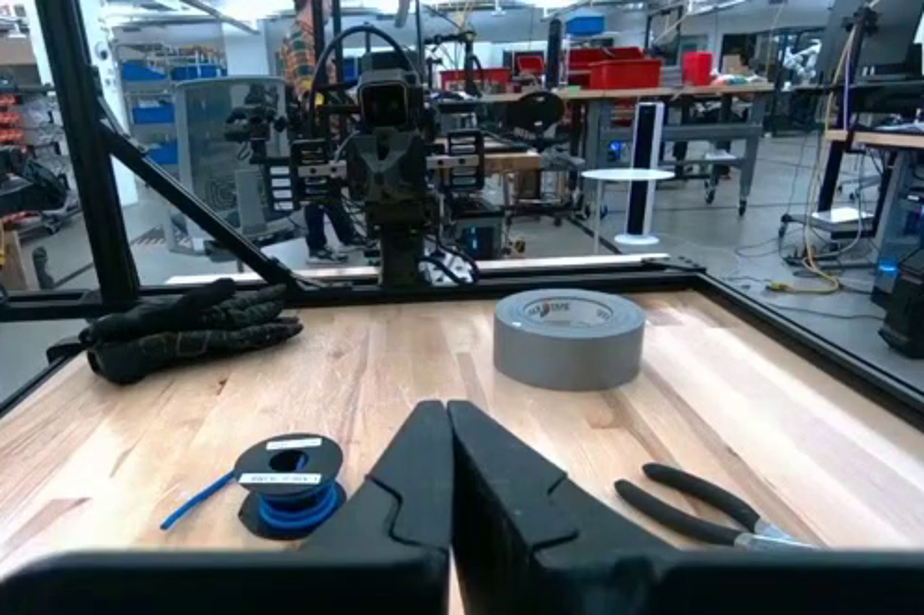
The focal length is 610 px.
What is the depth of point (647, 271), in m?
0.773
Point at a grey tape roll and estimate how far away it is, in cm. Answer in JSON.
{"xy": [567, 328], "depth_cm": 51.3}
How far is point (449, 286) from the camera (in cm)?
75.2
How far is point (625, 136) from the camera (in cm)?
426.1
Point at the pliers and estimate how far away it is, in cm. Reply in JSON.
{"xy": [654, 505], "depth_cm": 36.0}
